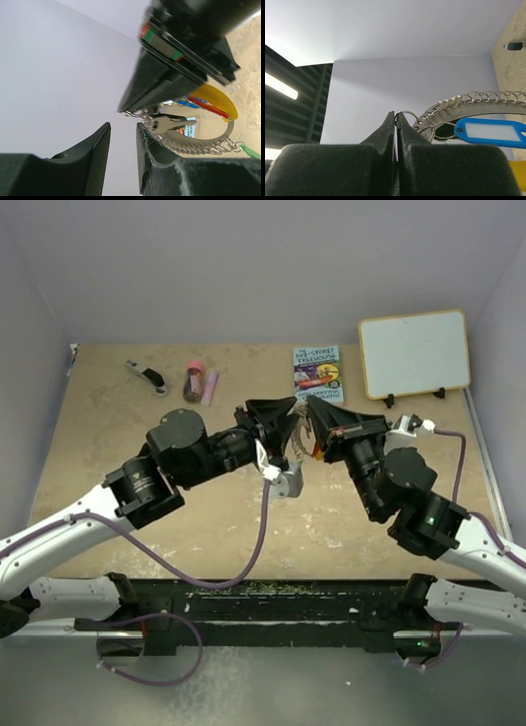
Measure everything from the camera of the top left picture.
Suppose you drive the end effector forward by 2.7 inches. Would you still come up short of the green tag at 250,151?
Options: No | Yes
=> Yes
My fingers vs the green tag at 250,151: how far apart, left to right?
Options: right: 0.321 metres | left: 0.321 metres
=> right: 0.321 metres
